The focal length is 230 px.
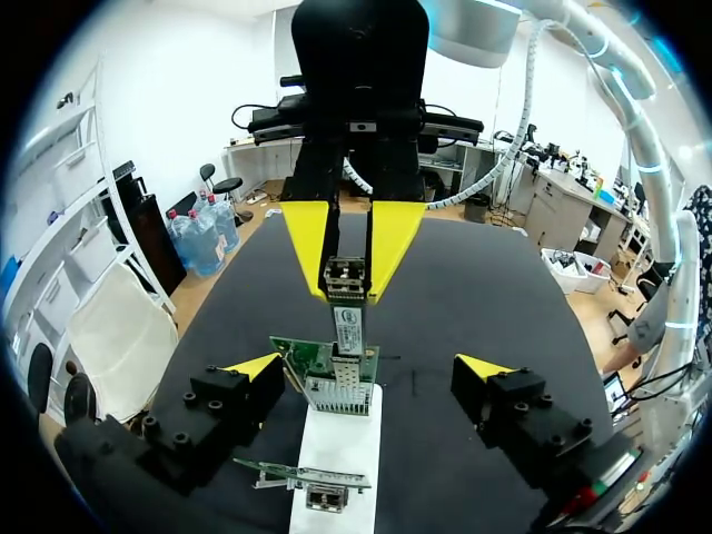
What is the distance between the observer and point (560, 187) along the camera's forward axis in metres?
1.199

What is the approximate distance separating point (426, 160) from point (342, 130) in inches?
99.94

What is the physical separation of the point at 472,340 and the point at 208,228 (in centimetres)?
168.6

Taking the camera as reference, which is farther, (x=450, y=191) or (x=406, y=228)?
(x=450, y=191)

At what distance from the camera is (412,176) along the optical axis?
11.7 cm

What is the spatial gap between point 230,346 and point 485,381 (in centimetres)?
31.8

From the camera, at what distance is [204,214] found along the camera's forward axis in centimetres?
137.6

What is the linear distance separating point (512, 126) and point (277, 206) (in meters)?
2.896

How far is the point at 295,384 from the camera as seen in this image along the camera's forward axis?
0.575 ft

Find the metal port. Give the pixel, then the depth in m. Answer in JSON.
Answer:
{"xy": [347, 368], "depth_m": 0.138}

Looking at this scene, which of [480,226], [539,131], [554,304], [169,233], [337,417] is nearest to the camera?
[337,417]

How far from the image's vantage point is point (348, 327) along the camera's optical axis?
0.113 m

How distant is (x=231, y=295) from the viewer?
0.352 metres

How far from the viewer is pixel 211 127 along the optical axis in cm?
169.5

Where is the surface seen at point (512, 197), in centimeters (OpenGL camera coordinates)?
(149.0, 76.6, -198.2)

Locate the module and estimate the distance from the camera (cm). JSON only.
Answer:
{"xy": [346, 284], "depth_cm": 9.7}

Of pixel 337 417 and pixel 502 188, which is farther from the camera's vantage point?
pixel 502 188

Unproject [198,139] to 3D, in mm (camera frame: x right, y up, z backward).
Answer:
(-1656, 1304, -1579)

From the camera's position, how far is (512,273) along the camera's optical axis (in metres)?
0.408
